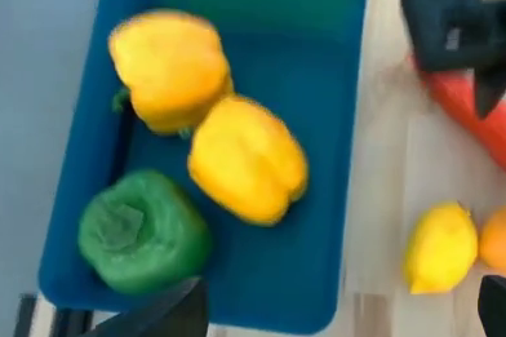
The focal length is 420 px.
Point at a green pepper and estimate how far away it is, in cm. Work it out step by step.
Location: (141, 231)
Edges: (94, 270), (191, 203)
Size in the image = √((191 − 94)² + (270 − 203)²) = 118 px
Physical size ≈ 6.9 cm
Depth = focal length × physical size / size in the image = 420 × 6.9 / 118 = 24.6 cm
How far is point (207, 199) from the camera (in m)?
0.331
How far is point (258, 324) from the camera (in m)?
0.256
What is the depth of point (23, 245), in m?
1.189
